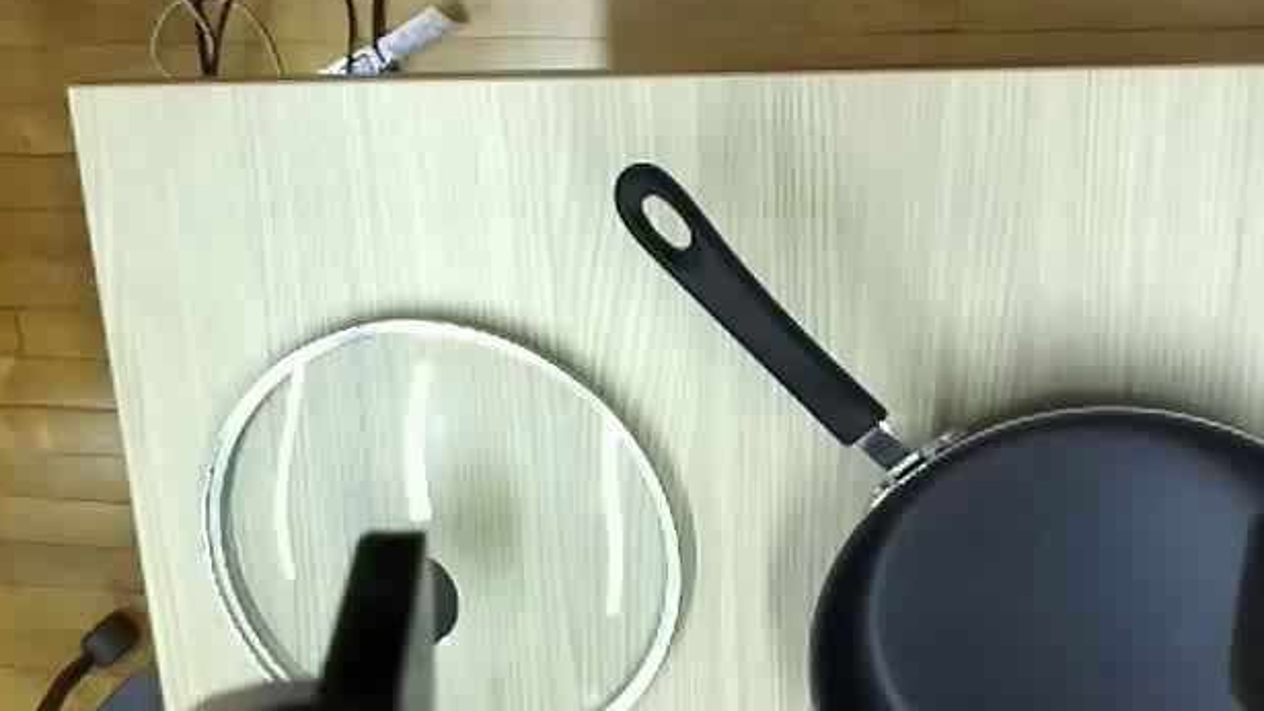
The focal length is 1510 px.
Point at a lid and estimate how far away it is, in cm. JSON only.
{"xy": [407, 428], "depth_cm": 83.0}
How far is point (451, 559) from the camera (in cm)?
85.2
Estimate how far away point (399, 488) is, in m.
0.845
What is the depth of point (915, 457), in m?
0.725
